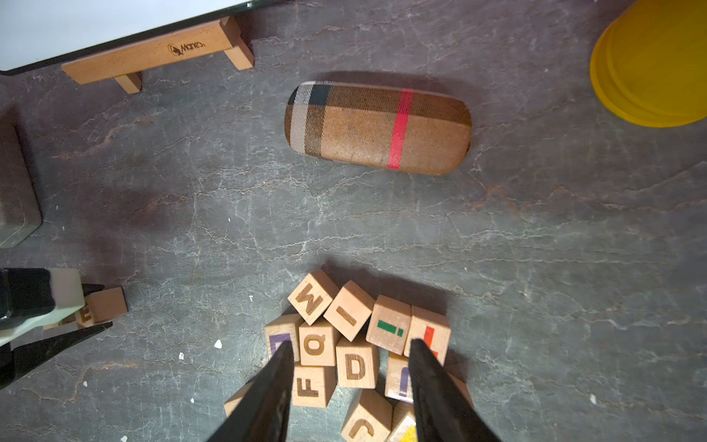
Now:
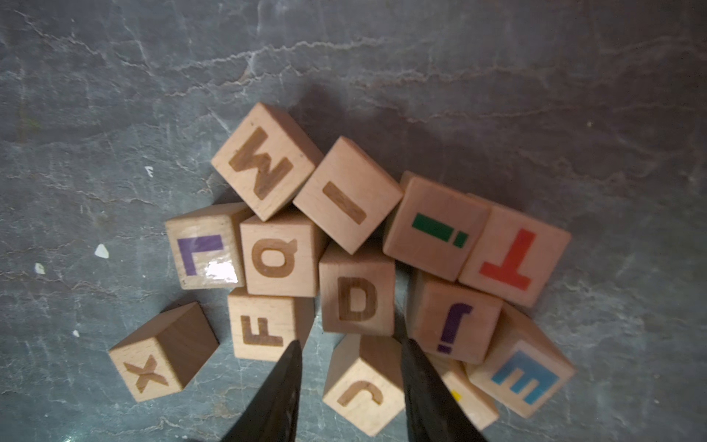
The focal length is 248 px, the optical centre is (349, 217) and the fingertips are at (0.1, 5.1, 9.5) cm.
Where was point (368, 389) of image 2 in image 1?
[365, 425]
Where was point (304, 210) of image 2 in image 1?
[328, 319]
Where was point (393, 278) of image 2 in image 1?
[373, 355]
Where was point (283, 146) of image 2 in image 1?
[319, 291]
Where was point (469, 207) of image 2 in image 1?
[401, 316]
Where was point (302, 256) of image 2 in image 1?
[328, 343]
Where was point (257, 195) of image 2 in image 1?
[307, 313]
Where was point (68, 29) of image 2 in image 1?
[224, 234]
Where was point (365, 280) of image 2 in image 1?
[358, 355]
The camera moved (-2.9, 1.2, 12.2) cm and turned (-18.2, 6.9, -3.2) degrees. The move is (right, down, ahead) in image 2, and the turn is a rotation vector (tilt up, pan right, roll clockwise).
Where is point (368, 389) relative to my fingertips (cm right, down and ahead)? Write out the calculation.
Same point in image 1: (365, 425)
Lens distortion: small, but non-square pixels can throw off triangulation
Depth by eye ≈ 11.0 cm
Right of the camera ≈ 0.9 cm
Down from the camera ≈ 7.1 cm
Offset = (right, down, depth) - fingertips = (0.9, 7.1, 11.0) - (0.1, 5.1, 9.5) = (0.8, 2.0, 1.5) cm
Between the fingers? no
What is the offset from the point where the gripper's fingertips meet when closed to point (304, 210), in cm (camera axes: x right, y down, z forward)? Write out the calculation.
Same point in image 1: (328, 319)
Lens distortion: small, but non-square pixels can throw off triangulation
Depth by eye ≈ 9.6 cm
Right of the camera = (x - centre x) * depth / focal length = (304 - 349) * 9.6 / 248 = -1.7 cm
Down from the camera = (y - centre y) * depth / focal length = (210 - 217) * 9.6 / 248 = -0.3 cm
Offset = (right, down, depth) - fingertips = (-1.7, -0.3, 9.6) - (0.1, 5.1, 9.5) = (-1.8, -5.4, 0.1) cm
Between the fingers? no
